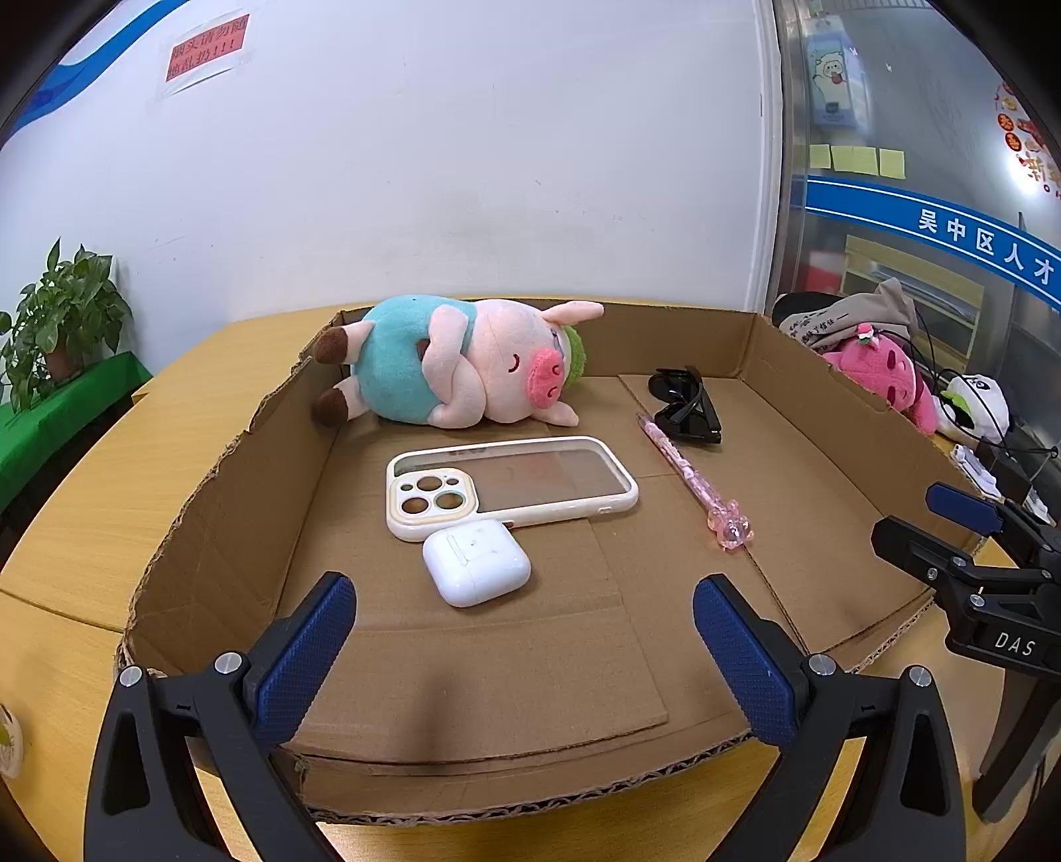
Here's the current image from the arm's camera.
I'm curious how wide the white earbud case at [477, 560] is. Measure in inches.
Close to 1.7 in.
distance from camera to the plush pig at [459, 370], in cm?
Maybe 26.8 cm.
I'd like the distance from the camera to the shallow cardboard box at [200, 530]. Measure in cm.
I'd say 11.9 cm.
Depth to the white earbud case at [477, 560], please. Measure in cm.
Around 17.3 cm.
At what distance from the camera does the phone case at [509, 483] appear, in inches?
Close to 10.0 in.
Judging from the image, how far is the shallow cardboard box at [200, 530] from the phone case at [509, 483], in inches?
7.0 in or so.
